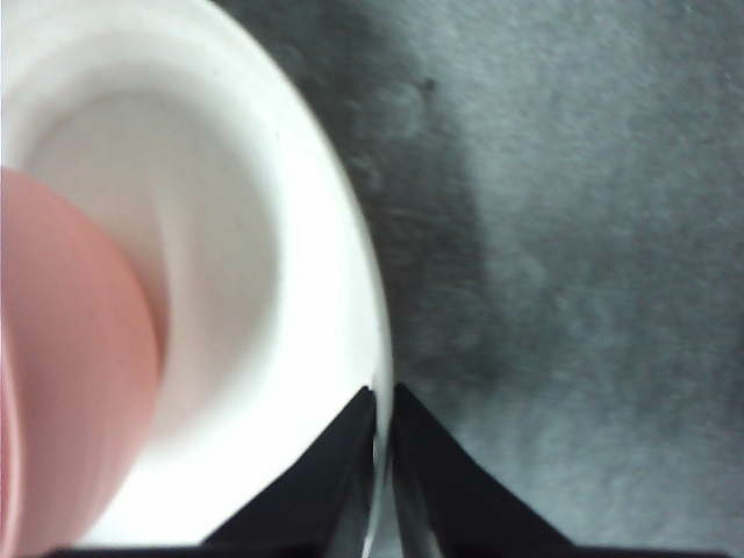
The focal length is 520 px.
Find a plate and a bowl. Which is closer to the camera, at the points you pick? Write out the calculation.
Plate: pixel (234, 233), depth ≈ 14.5 cm
Bowl: pixel (58, 350), depth ≈ 11.7 cm
Depths: 11.7 < 14.5
Closer to the camera: bowl
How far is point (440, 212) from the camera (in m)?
0.13
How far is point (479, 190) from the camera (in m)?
0.13
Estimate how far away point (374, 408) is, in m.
0.11
